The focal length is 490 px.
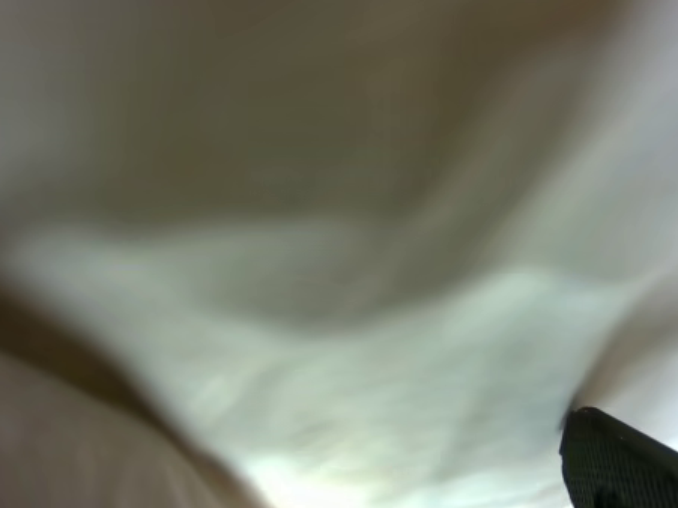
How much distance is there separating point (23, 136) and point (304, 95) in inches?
1.40

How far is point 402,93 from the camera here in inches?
2.37

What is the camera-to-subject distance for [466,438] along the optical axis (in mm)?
105

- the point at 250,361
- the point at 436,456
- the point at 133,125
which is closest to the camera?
the point at 133,125

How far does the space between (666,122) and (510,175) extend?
0.02 m

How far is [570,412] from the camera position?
10.2cm

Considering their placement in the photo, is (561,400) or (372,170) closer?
(372,170)

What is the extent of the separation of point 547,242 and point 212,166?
51 mm

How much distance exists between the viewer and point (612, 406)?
0.10 m

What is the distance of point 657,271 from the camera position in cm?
8.0

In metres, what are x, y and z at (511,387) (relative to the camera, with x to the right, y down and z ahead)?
(0.034, 0.026, 0.096)

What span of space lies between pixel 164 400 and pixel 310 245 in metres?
0.04

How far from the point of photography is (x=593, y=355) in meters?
0.09

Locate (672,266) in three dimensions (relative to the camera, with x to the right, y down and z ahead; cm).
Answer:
(5.5, 0.2, 8.0)

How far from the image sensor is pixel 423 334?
0.09m

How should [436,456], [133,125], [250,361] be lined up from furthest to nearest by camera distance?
[436,456]
[250,361]
[133,125]

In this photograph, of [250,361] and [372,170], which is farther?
[250,361]

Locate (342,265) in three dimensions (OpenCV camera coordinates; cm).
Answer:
(0.0, 0.2, 7.5)

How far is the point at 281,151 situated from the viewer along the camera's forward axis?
64mm

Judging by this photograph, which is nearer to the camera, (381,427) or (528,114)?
(528,114)

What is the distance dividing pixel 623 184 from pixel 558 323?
28mm

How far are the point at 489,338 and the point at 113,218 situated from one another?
0.212 ft

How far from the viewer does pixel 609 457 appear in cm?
7.8
